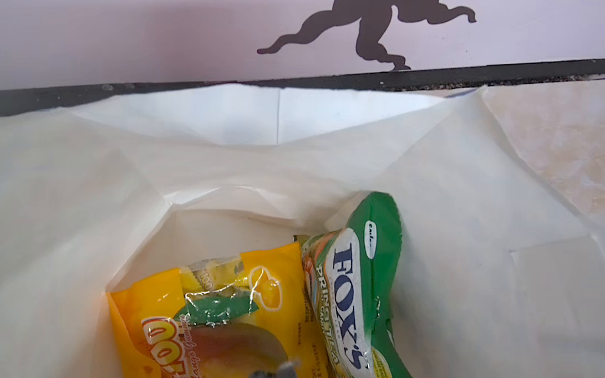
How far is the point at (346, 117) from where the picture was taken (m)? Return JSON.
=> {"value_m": 0.144}
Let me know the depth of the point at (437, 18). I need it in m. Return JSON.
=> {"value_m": 0.436}
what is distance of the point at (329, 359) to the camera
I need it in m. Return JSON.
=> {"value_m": 0.289}
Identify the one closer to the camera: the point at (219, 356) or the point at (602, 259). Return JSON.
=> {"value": "point at (602, 259)"}
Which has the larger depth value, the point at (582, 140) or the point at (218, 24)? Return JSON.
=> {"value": "point at (582, 140)"}
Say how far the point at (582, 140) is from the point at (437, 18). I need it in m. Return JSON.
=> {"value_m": 0.211}
